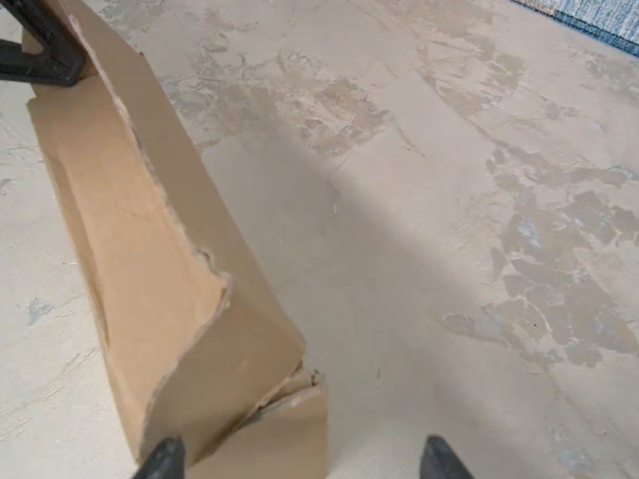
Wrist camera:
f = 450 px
The spot at 394,71 is more remote from the camera than the spot at 500,314 by 0.128 m.
Between the spot at 219,42 and the spot at 576,370, the one lying at greater depth is the spot at 219,42.
The distance between the lens and the spot at 416,274 is 0.314 m.
The distance of the spot at 453,414 from the spot at 394,71 is about 0.291 m.
The estimated distance from the spot at 576,370 to the spot at 576,377 is 0.004 m.
The distance between the lens and the spot at 453,414 is 0.267 m.
From the viewpoint of this photo, the spot at 576,377 is 0.278 m away.
